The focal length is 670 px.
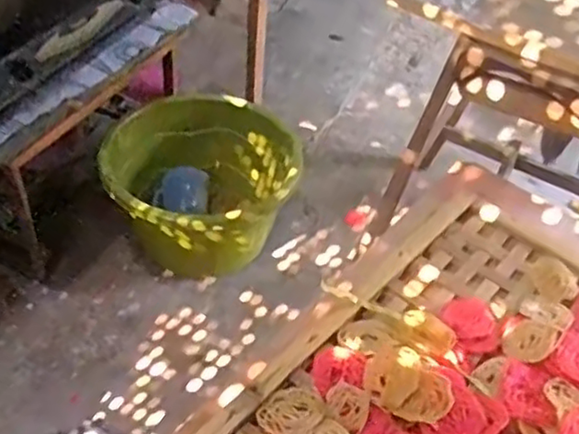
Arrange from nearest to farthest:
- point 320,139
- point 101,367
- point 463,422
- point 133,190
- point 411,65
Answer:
point 463,422 → point 101,367 → point 133,190 → point 320,139 → point 411,65

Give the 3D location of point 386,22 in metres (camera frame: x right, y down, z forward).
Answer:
(0.398, -0.788, 2.848)

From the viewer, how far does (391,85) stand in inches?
99.25

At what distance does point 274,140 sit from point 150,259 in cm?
49.0

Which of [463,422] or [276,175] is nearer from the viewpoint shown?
[463,422]

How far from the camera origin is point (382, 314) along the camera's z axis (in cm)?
78.8

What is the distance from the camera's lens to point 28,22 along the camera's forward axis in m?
1.498

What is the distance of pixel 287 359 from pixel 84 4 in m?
1.206

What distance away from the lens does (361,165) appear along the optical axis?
2259 mm

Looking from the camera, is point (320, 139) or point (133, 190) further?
point (320, 139)

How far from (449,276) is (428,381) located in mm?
199

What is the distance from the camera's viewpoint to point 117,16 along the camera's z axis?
170.8cm

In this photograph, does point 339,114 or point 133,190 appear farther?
point 339,114

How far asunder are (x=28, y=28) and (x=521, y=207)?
112.3cm

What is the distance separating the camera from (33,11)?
149.6 centimetres

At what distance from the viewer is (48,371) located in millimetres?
1565

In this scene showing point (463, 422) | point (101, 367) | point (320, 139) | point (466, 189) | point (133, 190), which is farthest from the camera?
point (320, 139)

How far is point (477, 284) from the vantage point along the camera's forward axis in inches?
33.13

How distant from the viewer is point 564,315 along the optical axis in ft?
2.622

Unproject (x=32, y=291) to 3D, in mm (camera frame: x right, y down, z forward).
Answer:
(-682, 201, 1748)

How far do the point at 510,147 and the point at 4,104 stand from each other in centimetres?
140.0

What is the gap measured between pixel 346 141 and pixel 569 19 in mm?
1225

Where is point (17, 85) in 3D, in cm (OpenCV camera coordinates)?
(-61.0, -29.1, 152.8)
